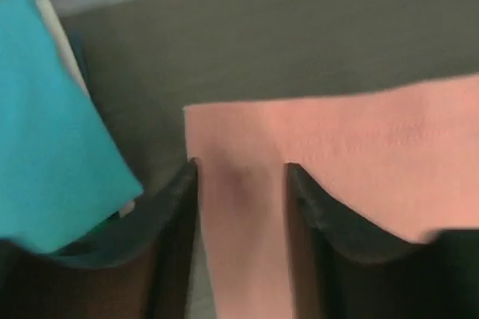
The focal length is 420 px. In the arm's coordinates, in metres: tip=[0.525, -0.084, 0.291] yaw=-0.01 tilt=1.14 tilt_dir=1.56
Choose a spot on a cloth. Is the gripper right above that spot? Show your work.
Cloth: at (15, 159)
Going straight down, the gripper lands at: (244, 207)
Gap right in the picture ≈ -0.156 m
Gap up in the picture ≈ 0.025 m
Picture right, in the arm's axes = (cos(yaw), sin(yaw)) = (cos(-0.01), sin(-0.01)) = (1.000, -0.010)
Picture up, in the arm's axes = (-sin(yaw), cos(yaw)) = (0.010, 1.000)
Move = gap right × picture right + gap up × picture up = -0.156 × (1.000, -0.010) + 0.025 × (0.010, 1.000) = (-0.156, 0.027) m
New position = tip + move = (0.525, -0.084) + (-0.156, 0.027) = (0.369, -0.057) m
Distance to move = √((-0.156)² + 0.027²) = 0.158 m
Lined up (within 0.02 m)? 0.158 ≥ 0.02, so no
